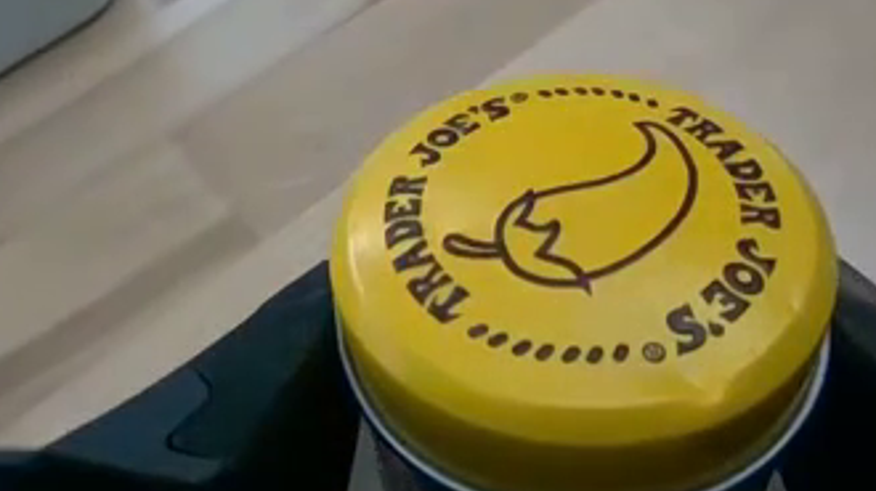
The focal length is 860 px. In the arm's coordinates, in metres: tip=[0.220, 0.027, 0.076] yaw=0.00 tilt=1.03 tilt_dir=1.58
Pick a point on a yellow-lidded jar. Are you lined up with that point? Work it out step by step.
Yellow-lidded jar: pixel (582, 256)
Spot straight below the gripper: (535, 302)
Error right in the image ≈ 0.002 m
Error up in the image ≈ -0.011 m, after correcting for the viewing angle (in raw pixels, the point is above the landing spot)
Image right, in the arm's axes = (cos(yaw), sin(yaw)) = (cos(0.00), sin(0.00)) = (1.000, 0.000)
Image up, in the arm's axes = (-sin(yaw), cos(yaw)) = (0.000, 1.000)
Move = error right × image right + error up × image up = 0.002 × (1.000, 0.000) + (-0.011) × (0.000, 1.000) = (0.002, -0.011) m
Goal = tip + move = (0.220, 0.027) + (0.002, -0.011) = (0.222, 0.016) m
Length of the move = √(0.002² + (-0.011)²) = 0.011 m
Lined up (within 0.02 m)? 0.011 < 0.02, so yes
